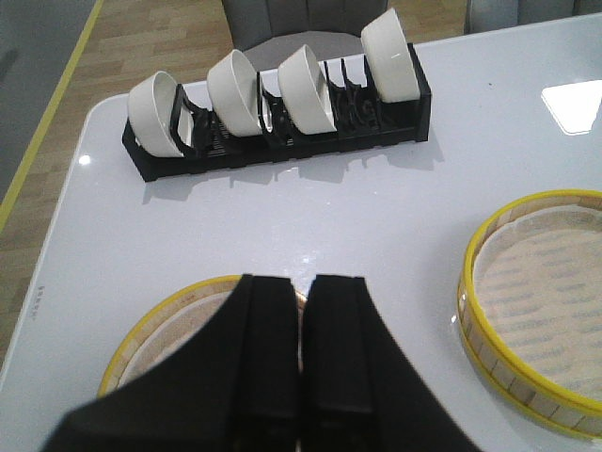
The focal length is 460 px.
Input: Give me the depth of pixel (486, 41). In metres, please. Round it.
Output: 0.76
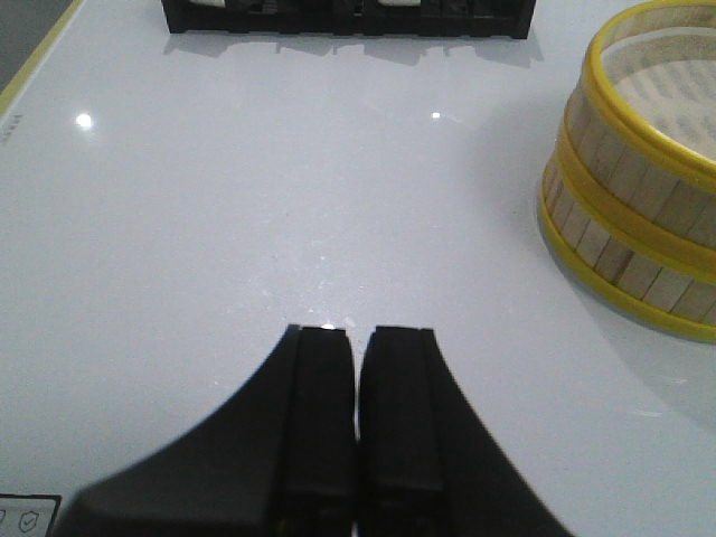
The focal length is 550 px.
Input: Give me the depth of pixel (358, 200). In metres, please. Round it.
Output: 0.45
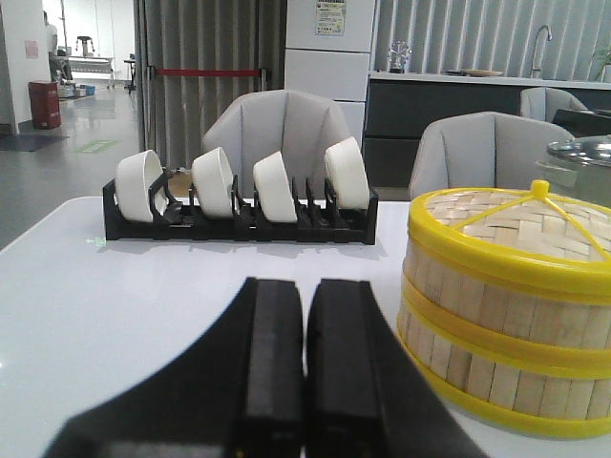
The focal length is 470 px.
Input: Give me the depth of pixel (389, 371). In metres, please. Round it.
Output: 0.08
